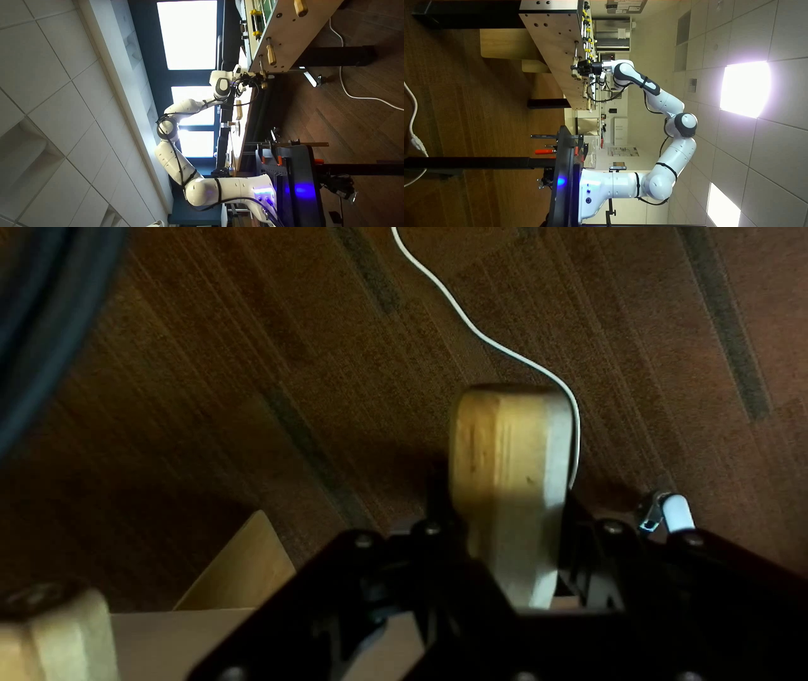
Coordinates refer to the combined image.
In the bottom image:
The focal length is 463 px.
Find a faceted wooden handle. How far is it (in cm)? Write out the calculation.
Pixel: (508, 447)
Edges: (450, 490), (563, 501)
Size in pixels = √((563 - 450)² + (501 - 490)²) = 114 px
True size ≈ 3.5 cm
Depth = focal length × true size / size in pixels = 463 × 3.5 / 114 = 14.2 cm
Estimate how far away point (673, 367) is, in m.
1.035
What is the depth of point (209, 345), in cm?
93.8
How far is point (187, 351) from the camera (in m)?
0.938
